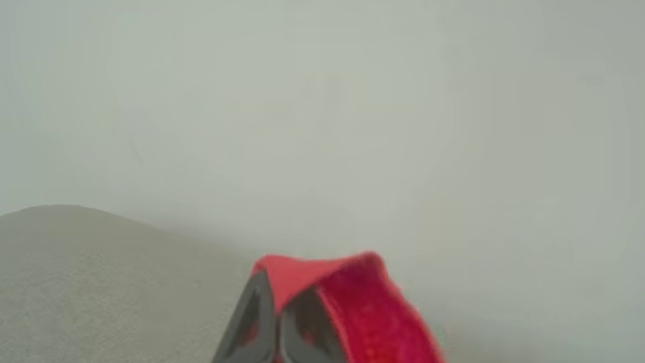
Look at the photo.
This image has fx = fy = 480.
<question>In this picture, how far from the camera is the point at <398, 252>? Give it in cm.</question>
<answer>I'd say 52.5 cm.</answer>
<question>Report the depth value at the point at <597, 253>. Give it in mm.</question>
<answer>The depth is 431 mm.</answer>
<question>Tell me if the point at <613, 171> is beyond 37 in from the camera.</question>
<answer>No</answer>
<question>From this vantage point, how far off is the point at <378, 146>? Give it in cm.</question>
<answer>I'd say 50.5 cm.</answer>
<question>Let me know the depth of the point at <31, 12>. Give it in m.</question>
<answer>The depth is 0.696 m.</answer>
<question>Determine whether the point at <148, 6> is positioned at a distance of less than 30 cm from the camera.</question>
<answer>No</answer>
